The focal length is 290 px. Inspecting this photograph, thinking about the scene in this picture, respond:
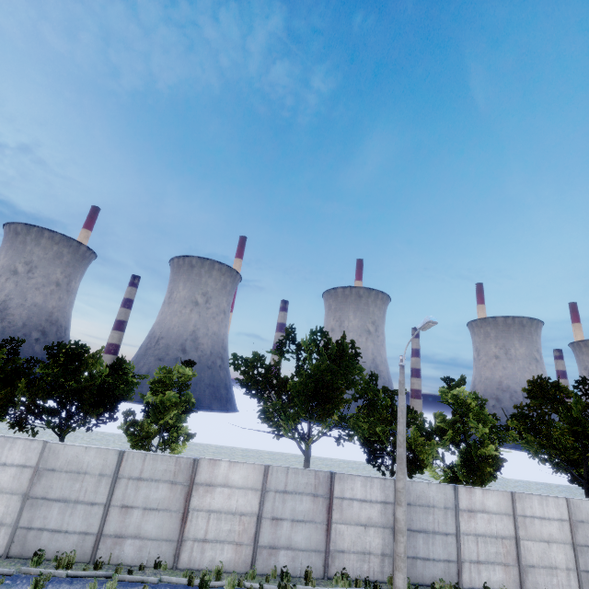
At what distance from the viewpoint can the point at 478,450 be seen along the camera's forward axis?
15.0 m

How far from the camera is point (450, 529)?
42.2 ft

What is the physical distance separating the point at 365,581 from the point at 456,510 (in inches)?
195

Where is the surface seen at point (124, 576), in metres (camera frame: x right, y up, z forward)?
(-5.77, -9.58, 10.00)

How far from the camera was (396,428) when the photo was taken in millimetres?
17578

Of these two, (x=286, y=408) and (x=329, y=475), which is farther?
(x=286, y=408)

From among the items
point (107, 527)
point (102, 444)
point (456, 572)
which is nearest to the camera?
point (107, 527)

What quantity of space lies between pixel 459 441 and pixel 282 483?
1066 cm

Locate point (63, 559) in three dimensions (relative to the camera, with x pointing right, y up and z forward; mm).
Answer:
(-8068, -9223, 10266)

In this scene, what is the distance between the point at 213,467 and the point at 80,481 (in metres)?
4.92

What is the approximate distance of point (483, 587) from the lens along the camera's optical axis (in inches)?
484

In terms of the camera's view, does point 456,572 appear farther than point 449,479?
No

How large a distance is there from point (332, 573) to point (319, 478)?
337cm

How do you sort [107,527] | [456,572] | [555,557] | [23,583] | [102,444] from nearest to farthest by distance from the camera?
1. [23,583]
2. [107,527]
3. [456,572]
4. [555,557]
5. [102,444]

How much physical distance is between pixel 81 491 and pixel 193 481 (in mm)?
4090

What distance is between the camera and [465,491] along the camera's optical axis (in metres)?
13.4

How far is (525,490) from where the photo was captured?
109 feet

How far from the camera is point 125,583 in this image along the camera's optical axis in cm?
987

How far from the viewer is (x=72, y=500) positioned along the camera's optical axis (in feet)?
36.2

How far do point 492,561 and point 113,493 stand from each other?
1607 centimetres

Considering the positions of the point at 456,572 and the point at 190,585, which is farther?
the point at 456,572

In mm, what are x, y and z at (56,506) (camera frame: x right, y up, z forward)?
(-8817, -7862, 10914)

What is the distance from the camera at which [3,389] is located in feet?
48.7
